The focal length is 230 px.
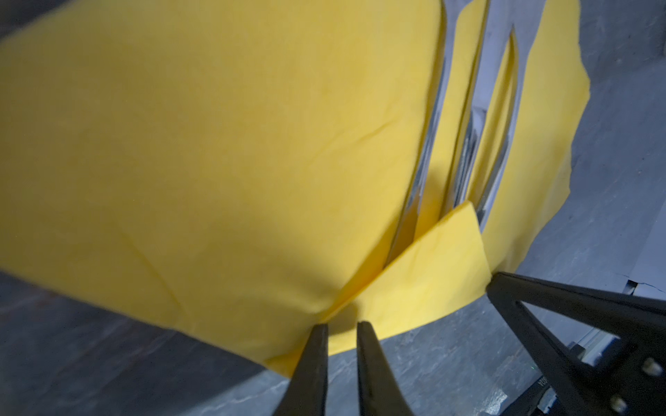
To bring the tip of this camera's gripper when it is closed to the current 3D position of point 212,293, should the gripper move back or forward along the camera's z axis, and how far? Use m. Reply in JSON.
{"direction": "back", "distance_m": 0.024}

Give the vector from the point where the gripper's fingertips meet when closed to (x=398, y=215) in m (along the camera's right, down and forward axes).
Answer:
(0.026, -0.046, 0.001)

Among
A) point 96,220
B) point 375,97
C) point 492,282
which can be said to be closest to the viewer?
point 96,220

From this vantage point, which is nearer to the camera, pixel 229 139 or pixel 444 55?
pixel 229 139

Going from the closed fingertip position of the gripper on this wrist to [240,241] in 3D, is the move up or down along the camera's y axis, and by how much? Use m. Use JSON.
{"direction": "up", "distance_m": 0.040}

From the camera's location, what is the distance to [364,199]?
0.09m

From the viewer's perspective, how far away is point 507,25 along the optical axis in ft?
0.30

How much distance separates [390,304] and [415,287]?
14 millimetres

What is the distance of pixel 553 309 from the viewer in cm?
12.2

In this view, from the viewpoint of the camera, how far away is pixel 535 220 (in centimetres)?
15.5

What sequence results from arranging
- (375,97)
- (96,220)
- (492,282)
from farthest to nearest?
1. (492,282)
2. (375,97)
3. (96,220)

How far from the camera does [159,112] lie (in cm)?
5.4

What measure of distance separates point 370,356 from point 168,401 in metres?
0.07

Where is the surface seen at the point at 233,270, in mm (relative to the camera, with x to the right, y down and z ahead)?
(-32, 19, 71)

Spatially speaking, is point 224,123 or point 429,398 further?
point 429,398

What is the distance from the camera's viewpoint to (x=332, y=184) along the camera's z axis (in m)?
0.08

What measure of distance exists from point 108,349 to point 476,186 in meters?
0.14

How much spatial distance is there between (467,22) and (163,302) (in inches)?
5.11

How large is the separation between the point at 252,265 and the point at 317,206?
1.06 inches

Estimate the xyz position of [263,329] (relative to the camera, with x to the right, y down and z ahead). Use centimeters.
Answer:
(-2.6, 4.1, 8.2)

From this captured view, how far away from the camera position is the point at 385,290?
10.1cm

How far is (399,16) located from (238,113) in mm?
56

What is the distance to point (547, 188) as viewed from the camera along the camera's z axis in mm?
150

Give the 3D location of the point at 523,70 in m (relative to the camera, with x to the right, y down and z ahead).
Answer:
(0.082, -0.055, 0.102)

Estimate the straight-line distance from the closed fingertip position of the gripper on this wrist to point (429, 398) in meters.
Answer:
0.12

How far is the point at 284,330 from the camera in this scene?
0.09m
